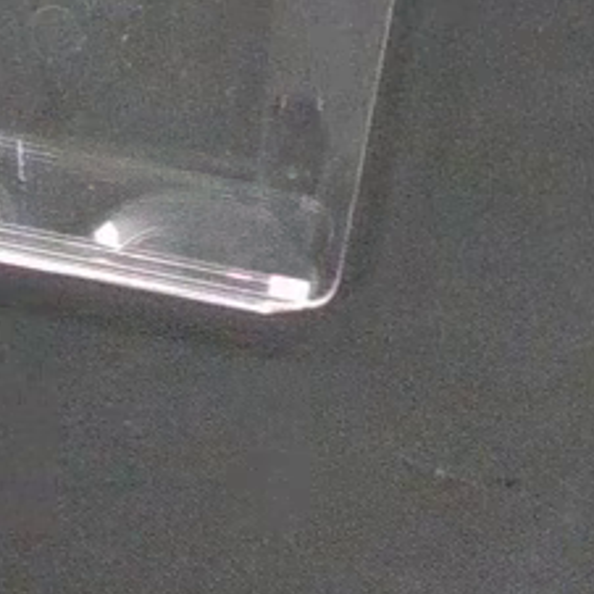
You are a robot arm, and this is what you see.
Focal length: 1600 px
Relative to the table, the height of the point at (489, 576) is 0mm.
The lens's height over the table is 282mm.
